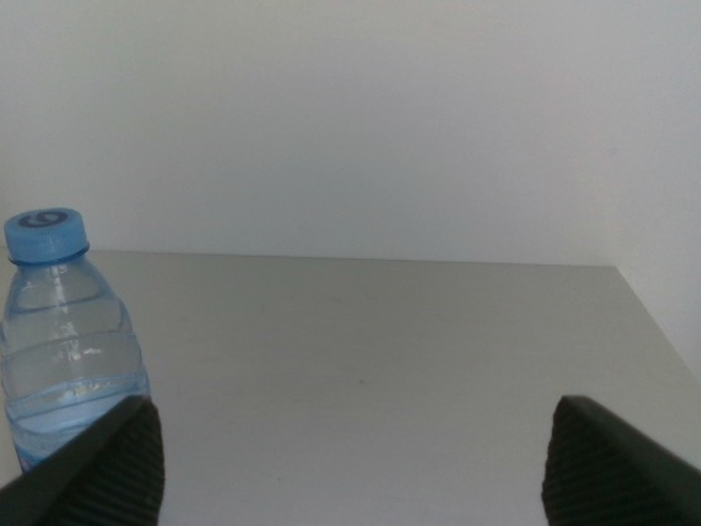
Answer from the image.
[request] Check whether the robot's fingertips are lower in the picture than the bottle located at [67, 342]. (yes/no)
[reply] Yes.
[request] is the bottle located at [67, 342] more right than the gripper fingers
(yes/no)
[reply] no
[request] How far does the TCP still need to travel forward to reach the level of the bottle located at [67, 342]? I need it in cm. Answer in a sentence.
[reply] The along-axis distance from the fingertips to the bottle located at [67, 342] works out to 16.2 centimeters.
